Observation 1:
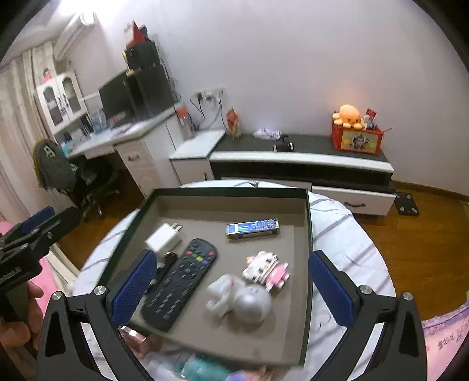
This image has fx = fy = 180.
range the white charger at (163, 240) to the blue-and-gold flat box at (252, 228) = 0.144 meters
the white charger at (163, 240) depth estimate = 0.273 meters
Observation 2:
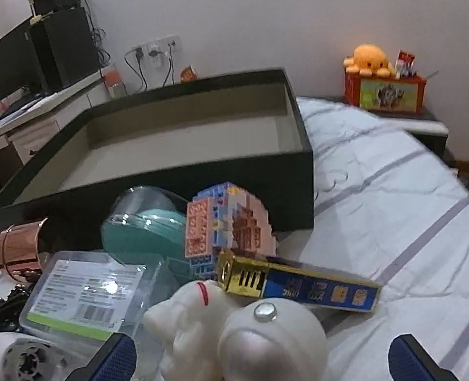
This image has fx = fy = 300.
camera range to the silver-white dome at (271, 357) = 0.089 meters
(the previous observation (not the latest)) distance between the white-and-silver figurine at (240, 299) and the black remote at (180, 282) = 0.095 meters
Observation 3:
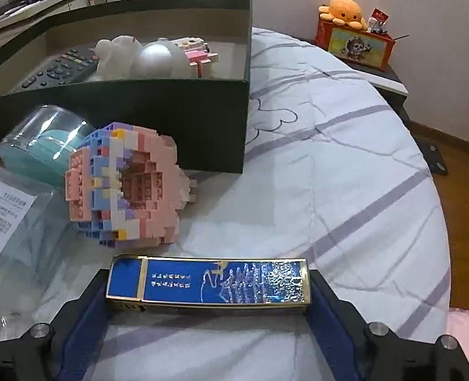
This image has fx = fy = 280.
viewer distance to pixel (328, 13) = 0.942 meters
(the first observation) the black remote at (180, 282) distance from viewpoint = 0.223 meters
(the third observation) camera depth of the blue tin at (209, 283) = 0.099 meters
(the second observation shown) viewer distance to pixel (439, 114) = 1.269 meters
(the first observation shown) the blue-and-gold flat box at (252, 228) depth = 0.269 meters
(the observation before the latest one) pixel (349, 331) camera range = 0.126 meters
